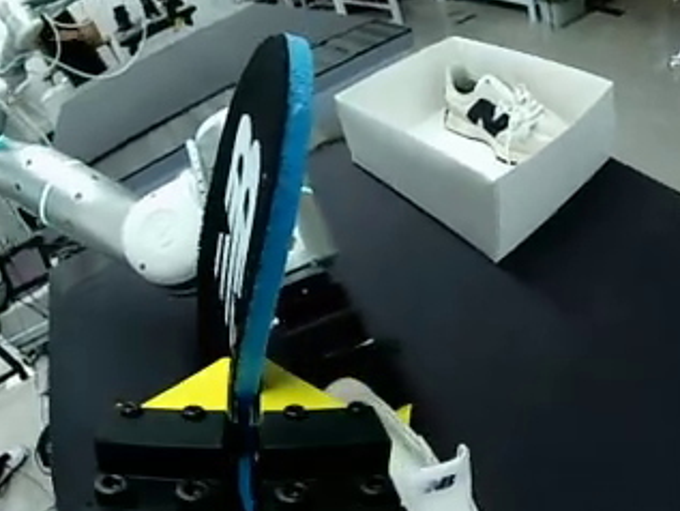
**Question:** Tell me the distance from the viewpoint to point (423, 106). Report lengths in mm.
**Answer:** 843 millimeters.

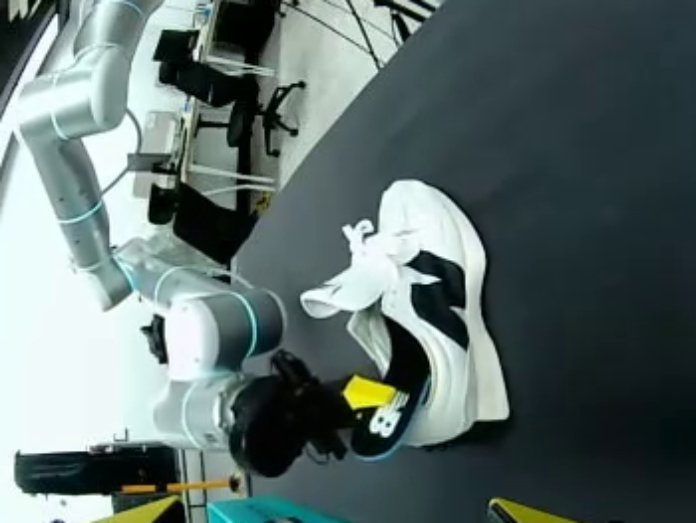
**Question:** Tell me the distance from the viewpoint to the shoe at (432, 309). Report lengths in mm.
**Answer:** 365 millimeters.

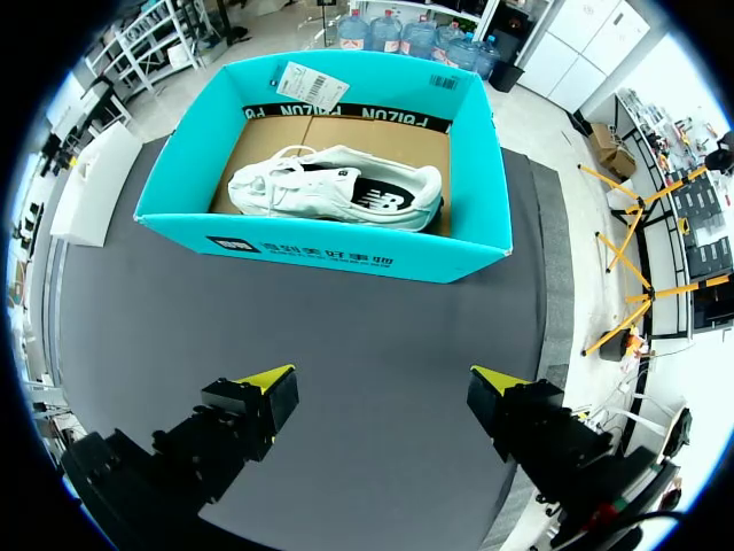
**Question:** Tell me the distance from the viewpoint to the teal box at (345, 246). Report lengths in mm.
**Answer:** 215 millimeters.

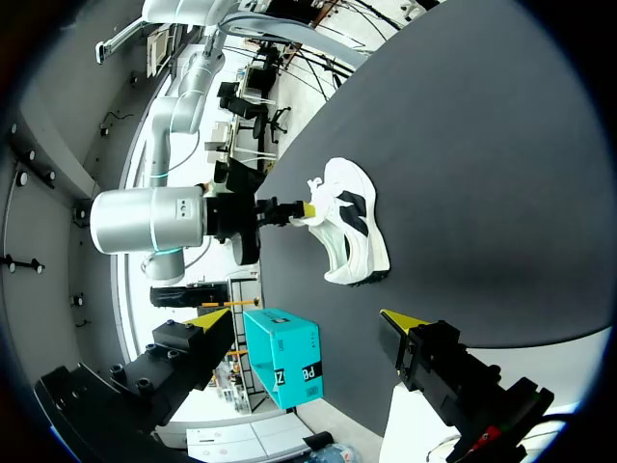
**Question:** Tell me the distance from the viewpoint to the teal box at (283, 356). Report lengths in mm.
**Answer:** 515 millimeters.

